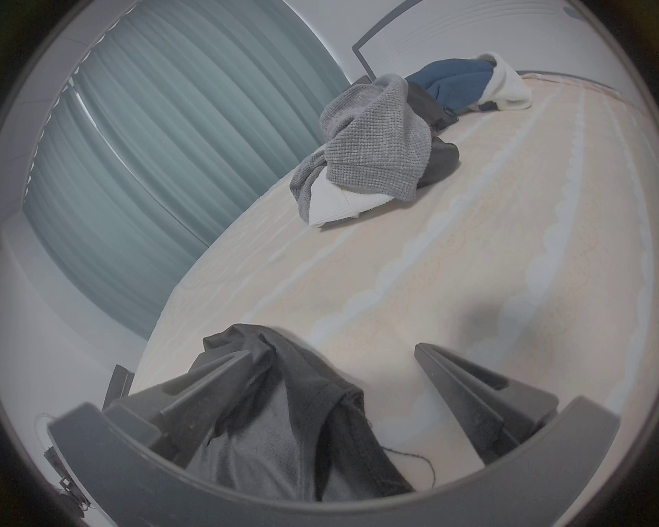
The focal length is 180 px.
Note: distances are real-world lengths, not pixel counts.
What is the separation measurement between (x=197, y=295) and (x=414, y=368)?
49.5cm

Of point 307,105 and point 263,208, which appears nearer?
point 263,208

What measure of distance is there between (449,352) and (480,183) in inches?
5.49

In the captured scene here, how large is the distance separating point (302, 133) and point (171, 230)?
1254mm

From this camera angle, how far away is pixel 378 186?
141mm

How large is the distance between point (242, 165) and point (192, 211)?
1.677ft

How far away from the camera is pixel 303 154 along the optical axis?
119.2 centimetres

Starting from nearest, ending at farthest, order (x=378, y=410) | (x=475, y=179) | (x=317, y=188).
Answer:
(x=378, y=410) < (x=475, y=179) < (x=317, y=188)

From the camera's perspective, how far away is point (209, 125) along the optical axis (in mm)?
867

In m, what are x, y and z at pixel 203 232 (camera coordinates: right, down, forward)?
(-0.988, -0.245, 1.210)

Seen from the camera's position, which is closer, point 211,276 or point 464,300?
point 464,300

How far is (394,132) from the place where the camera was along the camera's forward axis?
12.0 centimetres

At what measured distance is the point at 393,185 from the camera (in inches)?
5.27

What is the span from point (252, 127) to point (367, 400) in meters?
1.459

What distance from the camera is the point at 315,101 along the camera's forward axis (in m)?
1.013

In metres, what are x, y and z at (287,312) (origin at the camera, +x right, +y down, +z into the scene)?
(-0.036, 0.042, 0.149)

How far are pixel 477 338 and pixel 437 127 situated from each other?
31.8cm

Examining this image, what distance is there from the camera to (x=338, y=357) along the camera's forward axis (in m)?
0.097

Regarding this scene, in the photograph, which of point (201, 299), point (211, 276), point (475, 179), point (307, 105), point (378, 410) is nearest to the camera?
point (378, 410)

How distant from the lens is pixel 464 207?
111 millimetres

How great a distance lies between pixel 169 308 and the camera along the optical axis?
65.4cm

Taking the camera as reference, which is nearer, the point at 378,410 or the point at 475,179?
the point at 378,410

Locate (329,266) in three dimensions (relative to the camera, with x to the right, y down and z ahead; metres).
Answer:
(0.000, 0.003, 0.158)
